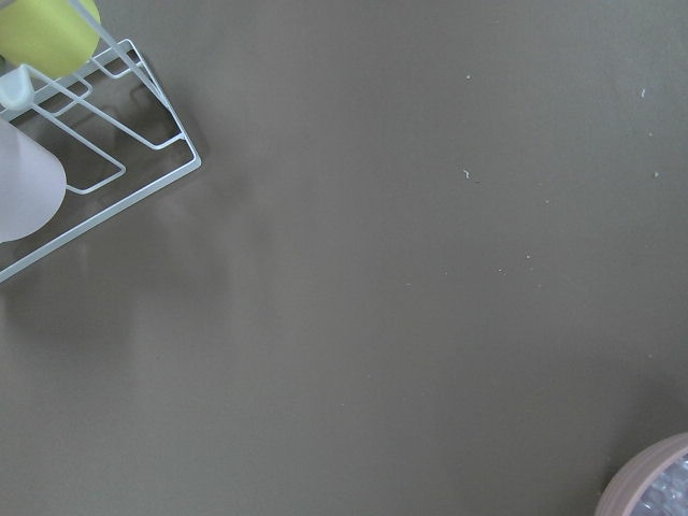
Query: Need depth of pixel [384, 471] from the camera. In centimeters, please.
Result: 38.9 cm
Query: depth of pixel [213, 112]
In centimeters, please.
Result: 43.7 cm
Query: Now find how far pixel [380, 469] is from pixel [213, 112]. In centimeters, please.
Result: 32.8 cm
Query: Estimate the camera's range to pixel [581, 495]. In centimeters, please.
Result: 37.9 cm
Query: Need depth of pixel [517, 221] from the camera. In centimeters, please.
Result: 41.1 cm
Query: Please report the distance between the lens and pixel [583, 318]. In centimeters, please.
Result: 39.8 cm
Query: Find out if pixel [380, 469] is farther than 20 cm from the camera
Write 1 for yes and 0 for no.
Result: 1
